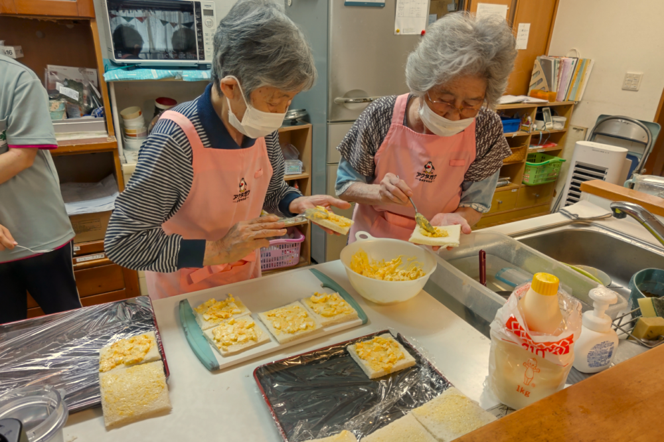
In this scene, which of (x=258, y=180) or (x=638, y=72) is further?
(x=638, y=72)

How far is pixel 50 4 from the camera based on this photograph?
219cm

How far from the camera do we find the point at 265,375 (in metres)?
0.98

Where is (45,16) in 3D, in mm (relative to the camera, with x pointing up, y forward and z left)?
(1120, 2229, 1566)

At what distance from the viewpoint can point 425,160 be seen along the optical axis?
5.51ft

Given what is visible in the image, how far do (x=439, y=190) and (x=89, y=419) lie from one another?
142 cm

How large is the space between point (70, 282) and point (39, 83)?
93cm

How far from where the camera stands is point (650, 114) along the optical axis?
3771mm

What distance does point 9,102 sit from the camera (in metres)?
1.67

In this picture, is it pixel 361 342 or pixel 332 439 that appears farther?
pixel 361 342

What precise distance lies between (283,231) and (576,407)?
84 centimetres

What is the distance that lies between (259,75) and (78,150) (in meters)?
1.79

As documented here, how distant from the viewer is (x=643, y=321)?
1.13 metres

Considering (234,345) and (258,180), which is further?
(258,180)

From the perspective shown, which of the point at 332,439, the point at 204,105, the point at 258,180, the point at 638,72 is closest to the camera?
the point at 332,439

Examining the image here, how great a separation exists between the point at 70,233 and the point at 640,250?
102 inches

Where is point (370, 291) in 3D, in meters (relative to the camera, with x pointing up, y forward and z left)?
(-0.22, 1.27, -0.12)

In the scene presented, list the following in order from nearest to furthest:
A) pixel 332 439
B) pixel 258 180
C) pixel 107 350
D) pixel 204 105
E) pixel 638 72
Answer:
pixel 332 439
pixel 107 350
pixel 204 105
pixel 258 180
pixel 638 72

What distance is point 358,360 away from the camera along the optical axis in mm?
1039

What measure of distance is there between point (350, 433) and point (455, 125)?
1.11 meters

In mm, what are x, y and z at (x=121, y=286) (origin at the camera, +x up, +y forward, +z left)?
(-443, 2762, 1424)

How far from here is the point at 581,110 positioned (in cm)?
436

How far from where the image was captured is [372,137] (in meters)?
1.71
